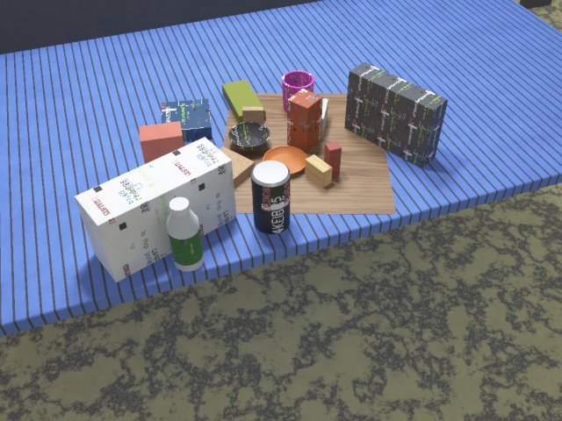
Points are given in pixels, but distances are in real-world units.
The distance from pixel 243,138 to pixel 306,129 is 0.148 meters.
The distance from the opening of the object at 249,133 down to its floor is 0.023 meters.
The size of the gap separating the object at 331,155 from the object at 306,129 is 0.067 meters.
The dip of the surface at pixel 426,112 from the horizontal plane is 89 deg.
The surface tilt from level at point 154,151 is 90 deg.
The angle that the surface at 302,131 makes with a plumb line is 0 deg.
